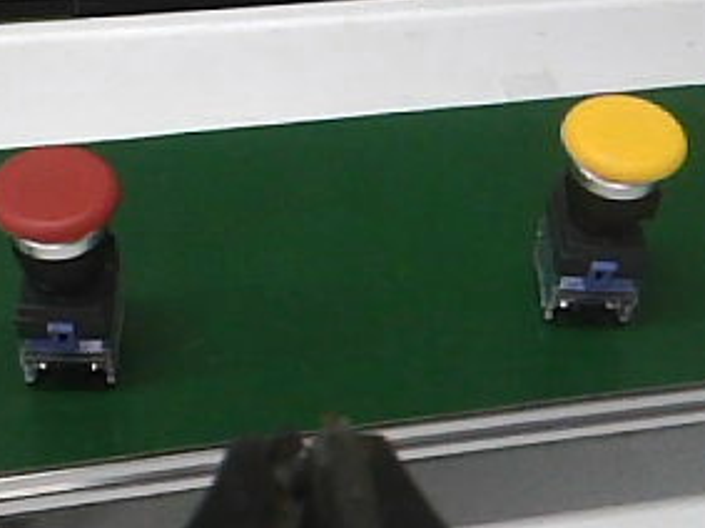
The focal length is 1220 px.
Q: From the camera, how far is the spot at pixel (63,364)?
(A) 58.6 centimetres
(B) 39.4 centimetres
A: (B)
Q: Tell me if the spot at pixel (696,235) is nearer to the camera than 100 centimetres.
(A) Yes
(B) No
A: (A)
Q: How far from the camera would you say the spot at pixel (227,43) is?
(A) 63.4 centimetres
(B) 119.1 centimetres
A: (A)
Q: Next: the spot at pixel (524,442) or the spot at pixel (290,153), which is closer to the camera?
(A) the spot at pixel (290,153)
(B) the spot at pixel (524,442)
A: (B)
